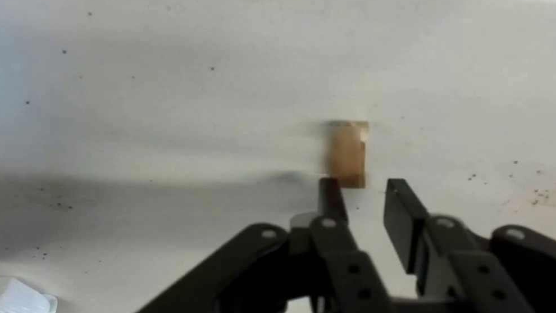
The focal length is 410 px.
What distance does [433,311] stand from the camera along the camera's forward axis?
91 millimetres

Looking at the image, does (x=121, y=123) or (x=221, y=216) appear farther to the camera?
(x=221, y=216)

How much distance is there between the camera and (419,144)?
17.3 centimetres

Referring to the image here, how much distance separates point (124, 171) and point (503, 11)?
0.17m

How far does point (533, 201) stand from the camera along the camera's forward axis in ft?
0.61

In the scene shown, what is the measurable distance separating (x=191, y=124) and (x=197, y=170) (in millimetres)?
24

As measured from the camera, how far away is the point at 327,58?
15.5 cm

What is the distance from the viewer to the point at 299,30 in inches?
5.91

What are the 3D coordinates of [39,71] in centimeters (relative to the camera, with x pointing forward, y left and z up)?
(16.6, 9.4, 3.4)

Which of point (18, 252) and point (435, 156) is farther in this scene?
point (18, 252)

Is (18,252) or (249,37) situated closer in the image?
(249,37)

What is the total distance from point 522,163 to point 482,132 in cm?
2.5

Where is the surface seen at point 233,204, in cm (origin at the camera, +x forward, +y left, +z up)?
(19.7, 2.1, -2.3)

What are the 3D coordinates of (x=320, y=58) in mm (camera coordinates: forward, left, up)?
(155, -16, 37)

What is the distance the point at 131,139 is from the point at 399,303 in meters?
0.13

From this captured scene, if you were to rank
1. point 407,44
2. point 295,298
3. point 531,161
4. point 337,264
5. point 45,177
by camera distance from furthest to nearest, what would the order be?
point 45,177
point 531,161
point 407,44
point 295,298
point 337,264

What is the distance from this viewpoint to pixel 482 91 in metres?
0.16

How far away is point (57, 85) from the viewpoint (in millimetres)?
169

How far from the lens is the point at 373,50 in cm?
15.2

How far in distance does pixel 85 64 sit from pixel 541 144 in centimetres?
18.7

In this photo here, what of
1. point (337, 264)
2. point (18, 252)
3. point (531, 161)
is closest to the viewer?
point (337, 264)

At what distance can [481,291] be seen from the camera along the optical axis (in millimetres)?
88
